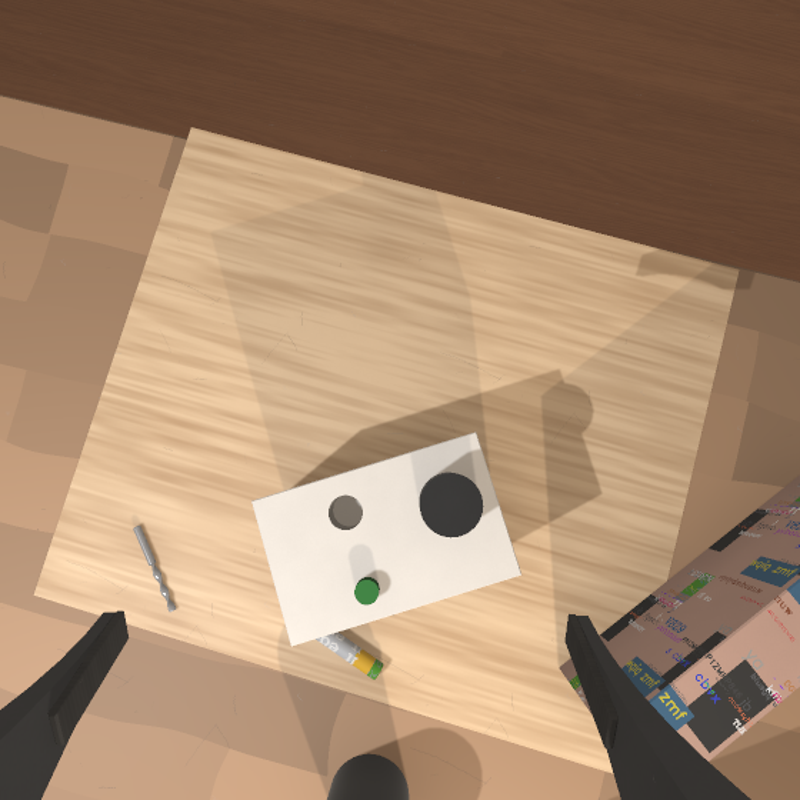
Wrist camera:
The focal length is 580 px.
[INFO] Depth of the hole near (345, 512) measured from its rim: 1.7 centimetres
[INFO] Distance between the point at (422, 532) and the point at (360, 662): 11.3 centimetres
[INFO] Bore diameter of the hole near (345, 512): 1.7 centimetres
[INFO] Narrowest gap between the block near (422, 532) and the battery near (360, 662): 0.9 centimetres
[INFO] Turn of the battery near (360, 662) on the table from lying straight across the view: 33 deg
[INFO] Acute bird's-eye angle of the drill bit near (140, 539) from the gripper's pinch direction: 63 deg
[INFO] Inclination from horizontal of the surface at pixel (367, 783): 88 deg
